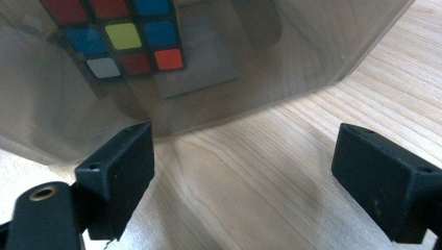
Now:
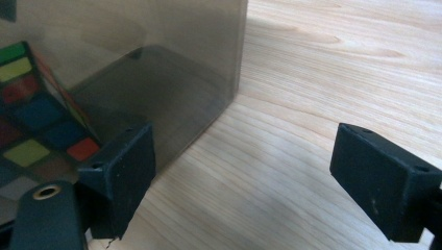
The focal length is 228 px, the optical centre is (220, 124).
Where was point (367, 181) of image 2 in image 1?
on the gripper
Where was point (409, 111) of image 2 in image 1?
out of view
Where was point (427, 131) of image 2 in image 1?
out of view
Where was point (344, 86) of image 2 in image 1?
out of view
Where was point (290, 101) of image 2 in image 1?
[435, 98]
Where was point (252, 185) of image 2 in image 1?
hidden
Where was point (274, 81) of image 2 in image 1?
[411, 70]
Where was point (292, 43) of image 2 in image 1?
[428, 28]
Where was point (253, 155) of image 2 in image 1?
hidden
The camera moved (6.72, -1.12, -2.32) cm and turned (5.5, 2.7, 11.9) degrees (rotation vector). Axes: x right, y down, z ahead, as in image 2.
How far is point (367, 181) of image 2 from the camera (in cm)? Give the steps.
Same point in image 1: it moves with the camera, so can't triangulate
Depth ≈ 7.6 cm
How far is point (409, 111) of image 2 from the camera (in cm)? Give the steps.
Same point in image 1: out of view, so can't triangulate
Depth ≈ 15.4 cm
